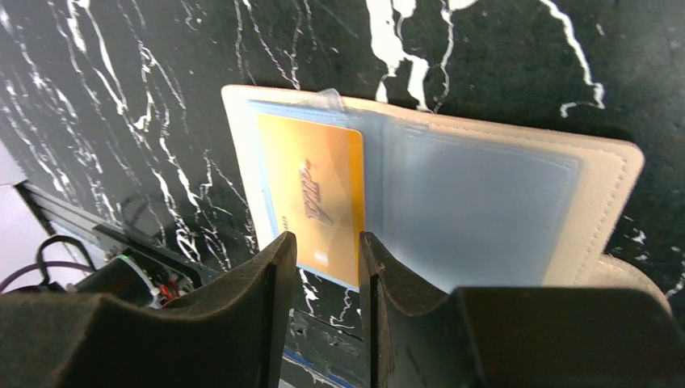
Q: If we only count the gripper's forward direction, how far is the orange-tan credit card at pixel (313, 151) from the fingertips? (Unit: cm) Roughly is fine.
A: The orange-tan credit card at pixel (313, 151): 3 cm.
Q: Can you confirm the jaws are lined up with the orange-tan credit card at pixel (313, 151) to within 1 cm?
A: No.
